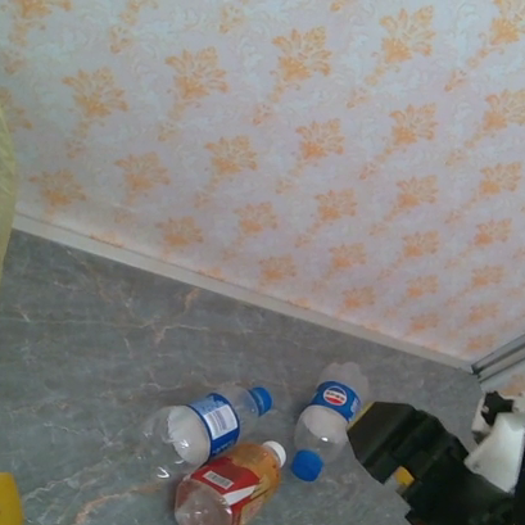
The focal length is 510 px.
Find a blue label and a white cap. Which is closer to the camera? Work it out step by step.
Blue label: at (213, 410), depth ≈ 47.1 cm
White cap: at (272, 446), depth ≈ 51.9 cm
Depths: 47.1 < 51.9
Closer to the camera: blue label
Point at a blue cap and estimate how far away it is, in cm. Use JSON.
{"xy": [307, 465], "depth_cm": 52.5}
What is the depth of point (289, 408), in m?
0.600
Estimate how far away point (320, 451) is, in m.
0.549
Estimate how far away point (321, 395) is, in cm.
58.1
